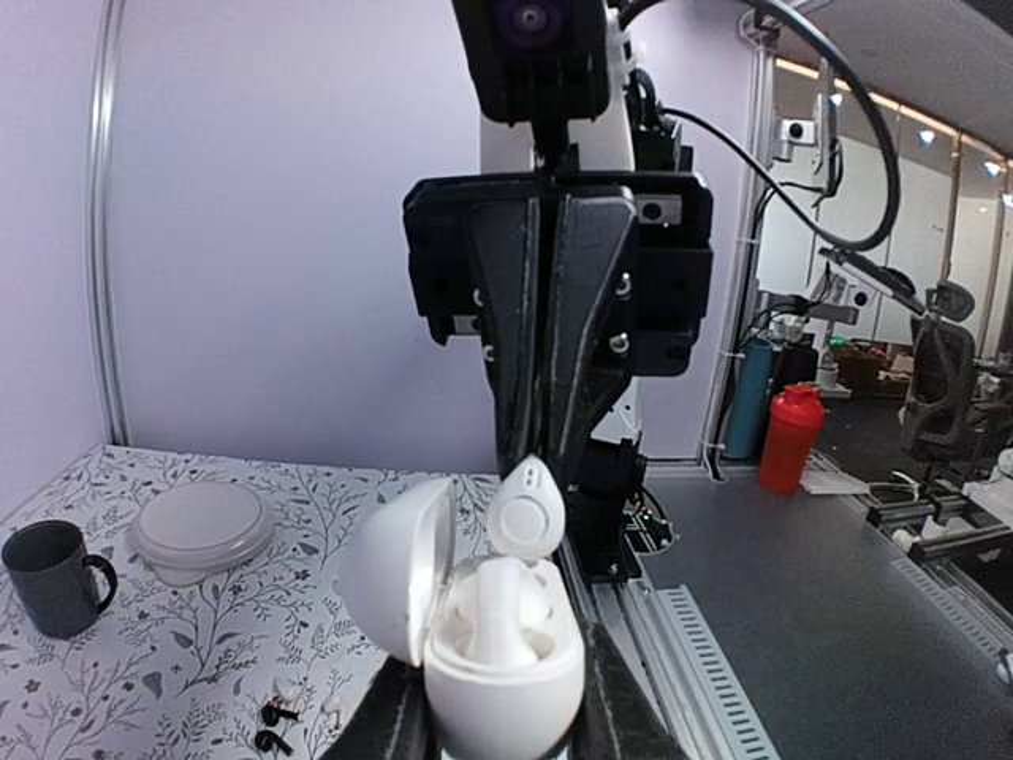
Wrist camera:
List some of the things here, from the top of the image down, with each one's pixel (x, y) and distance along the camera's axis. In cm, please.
blue cylinder: [749, 407]; 84.7 cm
red shaker bottle: [798, 415]; 74.6 cm
black office chair: [944, 428]; 194.8 cm
white round container: [189, 534]; 52.3 cm
small black plastic part: [271, 714]; 34.5 cm

